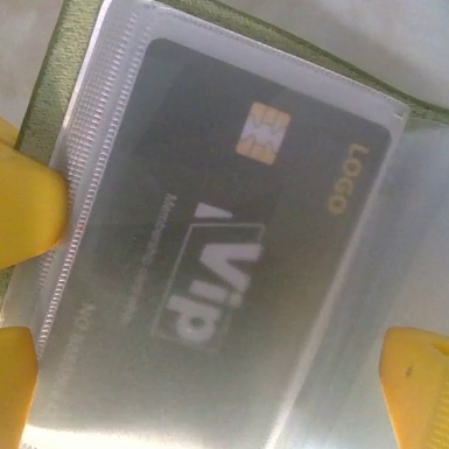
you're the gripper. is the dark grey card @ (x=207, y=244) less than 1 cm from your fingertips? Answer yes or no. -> no
